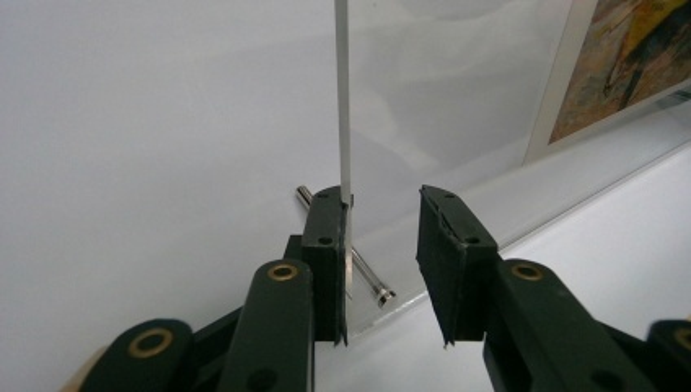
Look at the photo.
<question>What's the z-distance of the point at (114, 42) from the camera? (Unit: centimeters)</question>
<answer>It's roughly 20.9 cm from the lens.</answer>
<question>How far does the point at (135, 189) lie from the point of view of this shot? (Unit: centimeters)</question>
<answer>Around 15.5 cm.</answer>
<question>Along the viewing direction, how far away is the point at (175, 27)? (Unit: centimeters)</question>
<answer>It's 22.8 cm away.</answer>
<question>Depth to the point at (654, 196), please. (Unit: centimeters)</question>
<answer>It's roughly 21.2 cm from the lens.</answer>
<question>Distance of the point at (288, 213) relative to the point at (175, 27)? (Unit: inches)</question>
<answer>I'd say 6.3 in.</answer>
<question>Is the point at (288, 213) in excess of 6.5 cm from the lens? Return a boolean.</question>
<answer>true</answer>
